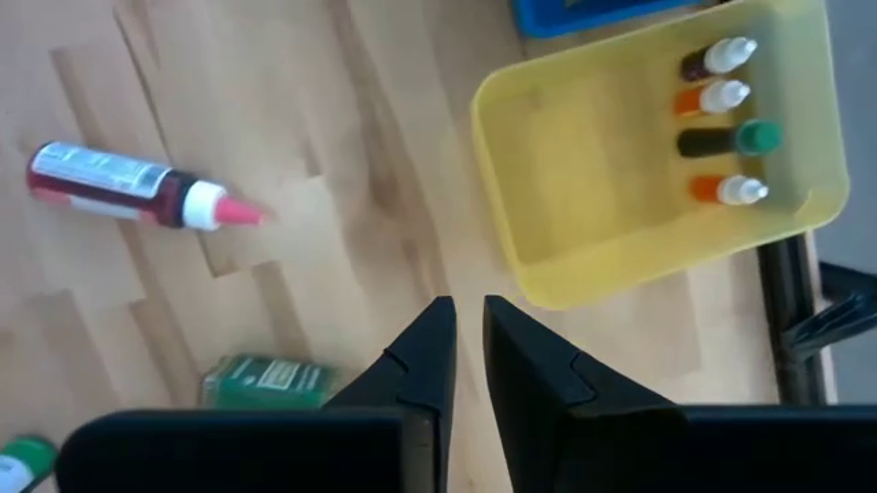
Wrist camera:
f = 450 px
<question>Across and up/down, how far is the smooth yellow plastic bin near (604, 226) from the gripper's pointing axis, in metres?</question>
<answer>It's 0.103 m to the right and 0.038 m down.</answer>
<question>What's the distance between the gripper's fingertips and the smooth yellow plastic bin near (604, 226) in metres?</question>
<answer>Distance is 0.220 m.</answer>
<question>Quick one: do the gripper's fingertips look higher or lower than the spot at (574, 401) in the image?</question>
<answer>In the image, the gripper's fingertips appear higher than the spot at (574, 401).</answer>
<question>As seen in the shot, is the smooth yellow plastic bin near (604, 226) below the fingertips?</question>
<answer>No.</answer>
